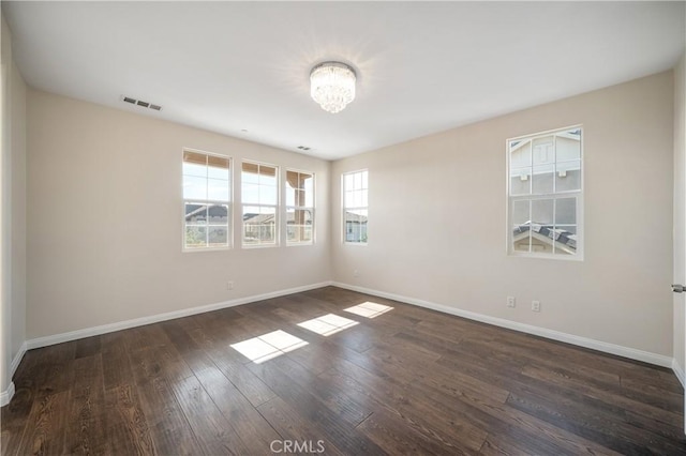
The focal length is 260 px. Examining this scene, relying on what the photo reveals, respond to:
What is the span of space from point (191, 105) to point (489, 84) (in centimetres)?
326

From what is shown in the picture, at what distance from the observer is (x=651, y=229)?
96.1 inches

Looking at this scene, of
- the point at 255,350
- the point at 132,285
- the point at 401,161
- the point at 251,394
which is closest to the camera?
the point at 251,394

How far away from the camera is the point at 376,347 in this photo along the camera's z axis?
2.75 metres

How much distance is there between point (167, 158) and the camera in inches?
139

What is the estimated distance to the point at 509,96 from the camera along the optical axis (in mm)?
2842

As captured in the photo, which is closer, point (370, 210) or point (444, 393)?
point (444, 393)

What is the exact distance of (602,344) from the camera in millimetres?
2660

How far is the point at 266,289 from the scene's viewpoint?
4559 mm

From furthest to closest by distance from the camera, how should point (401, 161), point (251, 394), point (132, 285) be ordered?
point (401, 161)
point (132, 285)
point (251, 394)

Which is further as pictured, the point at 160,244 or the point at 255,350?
the point at 160,244

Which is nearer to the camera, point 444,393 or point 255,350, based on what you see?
point 444,393

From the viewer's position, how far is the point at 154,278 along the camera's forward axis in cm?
342

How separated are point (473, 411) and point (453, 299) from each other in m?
2.10

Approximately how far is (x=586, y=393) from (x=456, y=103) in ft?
9.61

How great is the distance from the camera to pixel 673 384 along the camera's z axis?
2090 mm

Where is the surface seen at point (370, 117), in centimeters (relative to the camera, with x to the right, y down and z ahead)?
(35, -144, 339)

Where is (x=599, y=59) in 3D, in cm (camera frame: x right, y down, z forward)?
(217, -143, 222)

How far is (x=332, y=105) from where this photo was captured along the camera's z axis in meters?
2.39

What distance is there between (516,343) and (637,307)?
111 centimetres

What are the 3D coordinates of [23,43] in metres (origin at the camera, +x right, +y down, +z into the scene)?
(-2.49, -1.44, 2.04)

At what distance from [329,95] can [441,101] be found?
4.65 feet

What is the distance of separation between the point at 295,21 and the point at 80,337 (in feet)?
12.7
